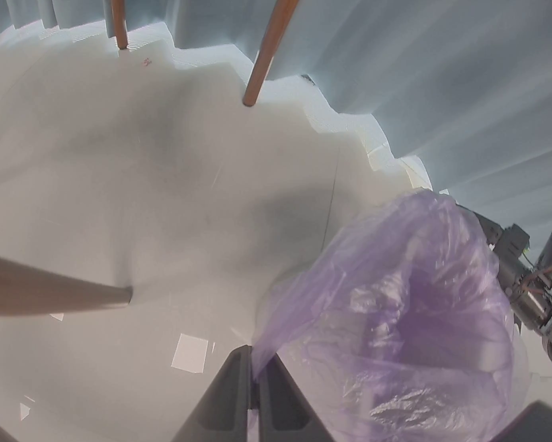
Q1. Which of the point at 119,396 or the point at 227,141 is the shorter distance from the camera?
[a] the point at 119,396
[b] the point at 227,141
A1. a

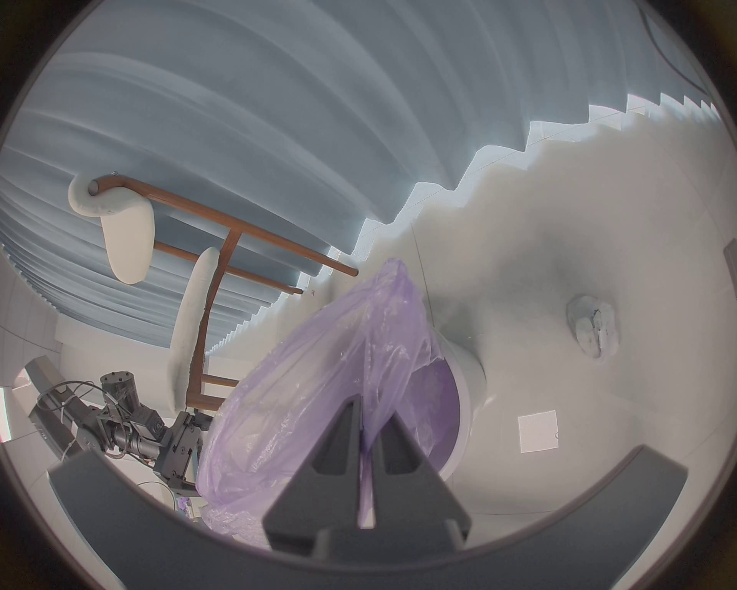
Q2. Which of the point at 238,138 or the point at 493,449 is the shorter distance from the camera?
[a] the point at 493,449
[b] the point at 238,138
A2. a

